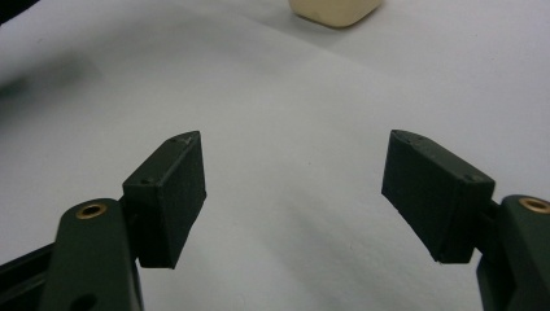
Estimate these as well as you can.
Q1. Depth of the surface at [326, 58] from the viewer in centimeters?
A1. 24.5 cm

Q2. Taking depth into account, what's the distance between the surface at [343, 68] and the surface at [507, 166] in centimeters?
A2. 13.3 cm

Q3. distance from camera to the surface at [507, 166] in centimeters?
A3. 16.1 cm

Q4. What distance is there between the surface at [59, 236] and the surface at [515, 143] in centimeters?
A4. 22.3 cm

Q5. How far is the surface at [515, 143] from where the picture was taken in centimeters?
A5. 16.9 cm

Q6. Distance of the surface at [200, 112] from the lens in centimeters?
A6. 22.8 cm

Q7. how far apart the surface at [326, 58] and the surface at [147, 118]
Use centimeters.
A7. 16.0 cm

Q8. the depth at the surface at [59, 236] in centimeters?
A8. 6.0 cm

